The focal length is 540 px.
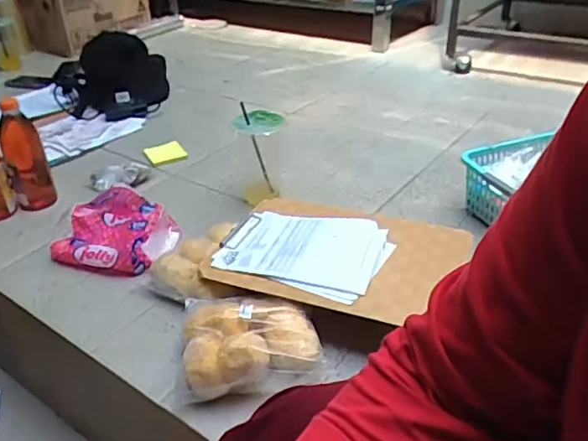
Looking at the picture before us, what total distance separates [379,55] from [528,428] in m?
1.708

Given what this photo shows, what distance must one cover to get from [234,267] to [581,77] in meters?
1.238

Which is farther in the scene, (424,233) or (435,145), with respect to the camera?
(435,145)

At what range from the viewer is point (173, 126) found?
4.070ft

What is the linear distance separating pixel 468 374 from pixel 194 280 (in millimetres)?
486

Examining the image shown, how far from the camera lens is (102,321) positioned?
0.728 metres

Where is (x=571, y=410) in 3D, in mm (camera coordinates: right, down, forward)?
(125, 85, 250)

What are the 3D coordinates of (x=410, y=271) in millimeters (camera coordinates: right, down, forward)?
(151, 66, 714)

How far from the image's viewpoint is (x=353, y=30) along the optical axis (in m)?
1.850

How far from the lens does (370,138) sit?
1229 mm

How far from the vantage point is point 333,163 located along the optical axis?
1.159 m

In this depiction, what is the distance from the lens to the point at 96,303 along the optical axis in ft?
2.509

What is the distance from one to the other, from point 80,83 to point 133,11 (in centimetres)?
79.3

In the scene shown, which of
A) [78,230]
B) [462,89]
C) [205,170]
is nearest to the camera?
[78,230]

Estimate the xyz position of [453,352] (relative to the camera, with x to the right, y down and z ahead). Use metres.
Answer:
(0.088, 0.073, 0.304)

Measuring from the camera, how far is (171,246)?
2.796 ft

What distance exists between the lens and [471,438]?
309 millimetres

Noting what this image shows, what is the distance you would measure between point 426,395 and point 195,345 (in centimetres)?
34.9

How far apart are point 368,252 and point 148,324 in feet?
1.025

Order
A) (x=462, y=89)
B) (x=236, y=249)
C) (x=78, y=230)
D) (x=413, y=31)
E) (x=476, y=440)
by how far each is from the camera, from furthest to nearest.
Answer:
(x=413, y=31), (x=462, y=89), (x=78, y=230), (x=236, y=249), (x=476, y=440)

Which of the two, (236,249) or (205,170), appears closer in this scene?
(236,249)

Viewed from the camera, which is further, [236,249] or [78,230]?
[78,230]

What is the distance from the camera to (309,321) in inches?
25.56
